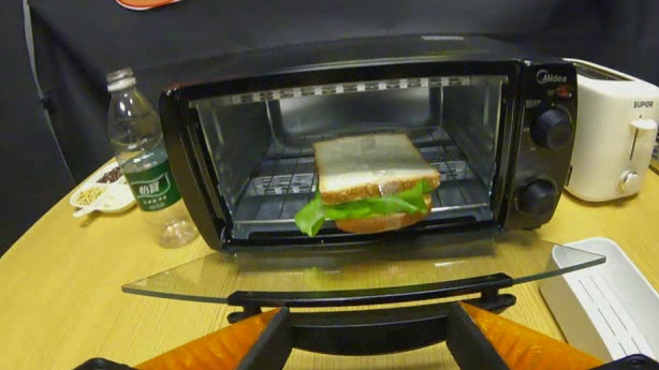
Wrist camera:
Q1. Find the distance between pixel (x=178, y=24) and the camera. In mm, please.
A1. 573 mm

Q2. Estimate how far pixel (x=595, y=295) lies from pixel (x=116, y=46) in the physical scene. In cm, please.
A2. 89.4 cm

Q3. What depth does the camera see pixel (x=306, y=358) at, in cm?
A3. 21.7 cm

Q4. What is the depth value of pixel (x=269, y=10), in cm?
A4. 56.5 cm

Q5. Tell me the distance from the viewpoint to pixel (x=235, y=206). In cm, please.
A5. 31.5 cm

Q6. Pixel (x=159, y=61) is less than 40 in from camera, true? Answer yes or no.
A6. yes

